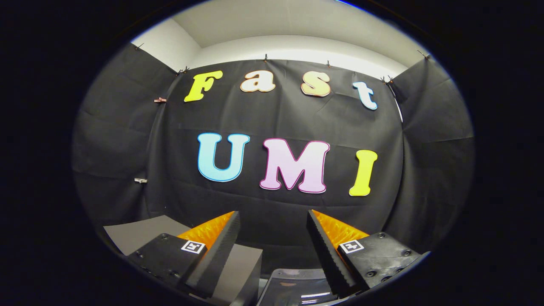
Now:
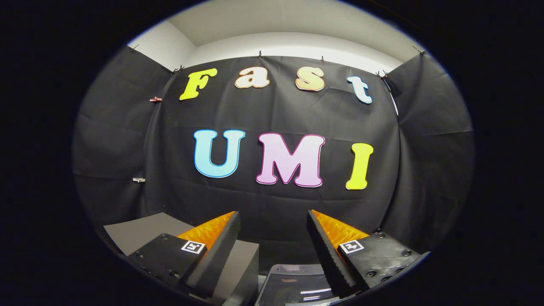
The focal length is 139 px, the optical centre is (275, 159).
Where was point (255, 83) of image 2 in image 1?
[260, 87]
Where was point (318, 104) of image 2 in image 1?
[324, 110]
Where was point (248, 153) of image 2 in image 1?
[252, 158]
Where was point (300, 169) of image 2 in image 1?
[304, 175]
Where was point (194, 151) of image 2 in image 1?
[198, 154]
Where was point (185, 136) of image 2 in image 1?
[189, 138]
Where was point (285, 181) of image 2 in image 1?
[289, 187]
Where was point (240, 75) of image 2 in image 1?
[246, 78]
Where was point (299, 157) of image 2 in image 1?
[304, 163]
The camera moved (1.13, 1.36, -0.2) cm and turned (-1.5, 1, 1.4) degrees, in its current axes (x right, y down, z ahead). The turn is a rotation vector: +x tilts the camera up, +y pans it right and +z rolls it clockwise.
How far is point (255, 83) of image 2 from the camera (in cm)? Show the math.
Match in image 1: (260, 87)
Lens distortion: too large to triangulate
Depth by eye ≈ 78.6 cm
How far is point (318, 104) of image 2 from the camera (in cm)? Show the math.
Match in image 1: (324, 110)
Lens distortion: too large to triangulate
Depth by eye ≈ 76.2 cm
